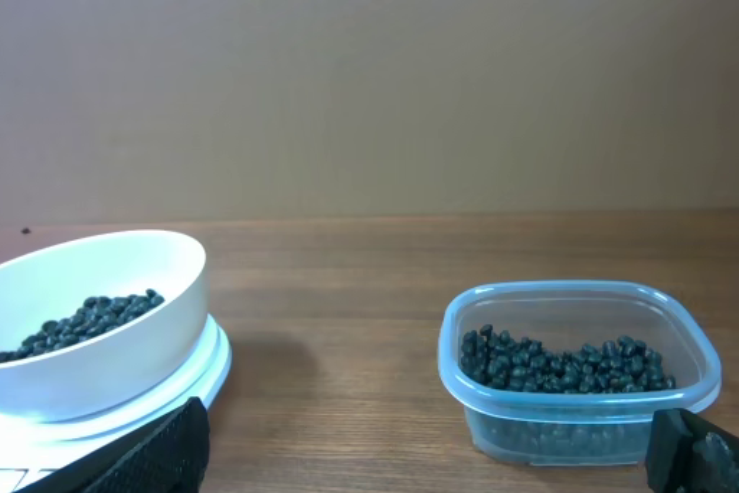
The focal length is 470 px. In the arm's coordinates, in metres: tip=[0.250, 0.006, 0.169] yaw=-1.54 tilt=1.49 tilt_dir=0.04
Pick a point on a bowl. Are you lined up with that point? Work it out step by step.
Bowl: pixel (64, 384)
Going straight down, the gripper lands: below the image
Error right in the image ~ -0.215 m
Error up in the image ~ 0.124 m
Image right, in the arm's axes = (cos(yaw), sin(yaw)) = (cos(-1.54), sin(-1.54)) = (0.031, -1.000)
Image up, in the arm's axes = (-sin(yaw), cos(yaw)) = (1.000, 0.031)
Move = error right * image right + error up * image up = -0.215 * (0.031, -1.000) + 0.124 * (1.000, 0.031) = (0.117, 0.219) m
Goal = tip + move = (0.250, 0.006) + (0.117, 0.219) = (0.367, 0.225) m
Distance to move = sqrt(0.117**2 + 0.219**2) = 0.248 m
Lined up (within 0.02 m)? 0.248 >= 0.02, so no
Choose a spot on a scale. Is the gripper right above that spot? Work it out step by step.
Scale: pixel (29, 449)
Going straight down, the gripper lands: below the image
Error right in the image ~ -0.264 m
Error up in the image ~ 0.126 m
Image right, in the arm's axes = (cos(yaw), sin(yaw)) = (cos(-1.54), sin(-1.54)) = (0.031, -1.000)
Image up, in the arm's axes = (-sin(yaw), cos(yaw)) = (1.000, 0.031)
Move = error right * image right + error up * image up = -0.264 * (0.031, -1.000) + 0.126 * (1.000, 0.031) = (0.118, 0.268) m
Goal = tip + move = (0.250, 0.006) + (0.118, 0.268) = (0.368, 0.274) m
Distance to move = sqrt(0.118**2 + 0.268**2) = 0.293 m
Lined up (within 0.02 m)? 0.293 >= 0.02, so no
